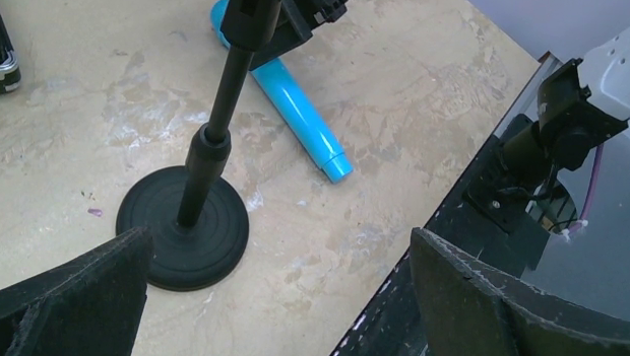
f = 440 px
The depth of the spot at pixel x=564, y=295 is 49.0 centimeters.
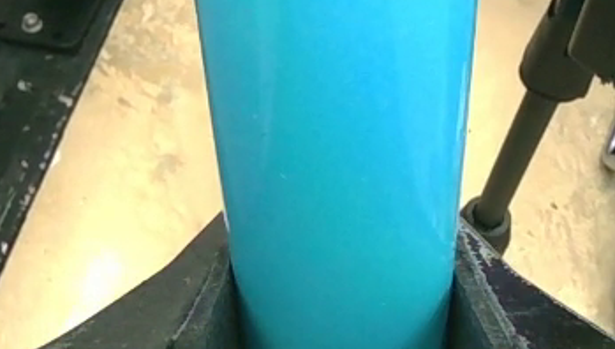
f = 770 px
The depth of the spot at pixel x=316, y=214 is 8.9 centimeters.
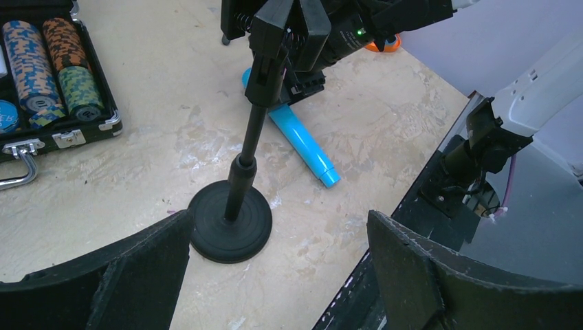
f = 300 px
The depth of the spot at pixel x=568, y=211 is 58.2 centimeters.
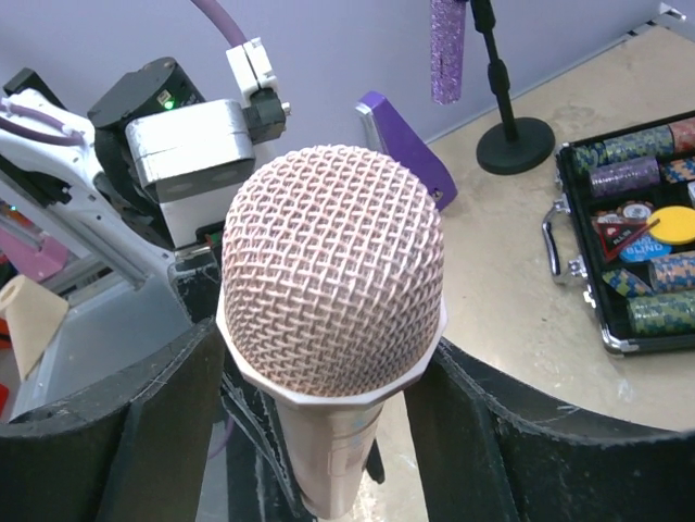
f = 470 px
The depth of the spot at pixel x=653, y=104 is 67.2 centimeters.
